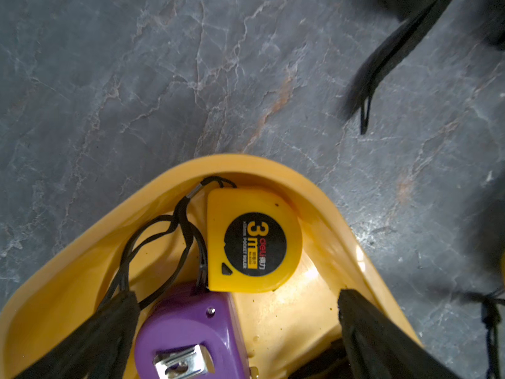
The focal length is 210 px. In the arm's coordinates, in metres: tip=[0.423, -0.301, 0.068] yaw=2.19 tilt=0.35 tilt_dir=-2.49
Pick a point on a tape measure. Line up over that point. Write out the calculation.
Tape measure: at (255, 236)
Going straight down, the gripper lands at: (232, 272)
Error right in the picture ≈ 0.012 m
Error up in the picture ≈ 0.021 m
Picture right, in the arm's axes = (cos(yaw), sin(yaw)) = (cos(2.19), sin(2.19)) = (-0.580, 0.814)
Picture up, in the arm's axes = (-sin(yaw), cos(yaw)) = (-0.814, -0.580)
Move = error right × picture right + error up × picture up = 0.012 × (-0.580, 0.814) + 0.021 × (-0.814, -0.580) = (-0.024, -0.002) m
Goal = tip + move = (0.423, -0.301) + (-0.024, -0.002) = (0.399, -0.303) m
Length of the move = √((-0.024)² + (-0.002)²) = 0.024 m
Lined up before moving (within 0.02 m)? 0.024 ≥ 0.02, so no
